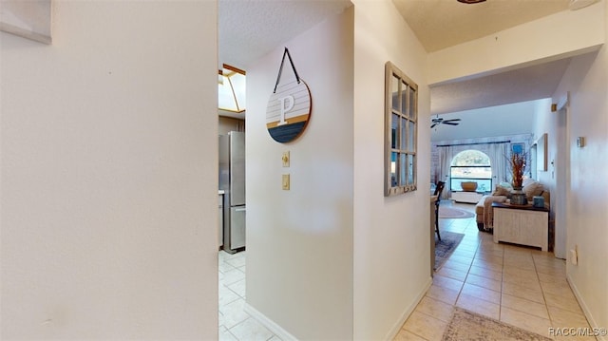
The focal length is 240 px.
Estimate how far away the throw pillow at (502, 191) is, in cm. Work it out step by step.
Edge pixels: (494, 189), (510, 192)
True span ≈ 33.9 cm
Span in pixels = √((510 − 494)² + (192 − 189)²) = 16 px
Depth = focal length × true span ÷ span in pixels = 240 × 33.9 ÷ 16 = 508.5 cm
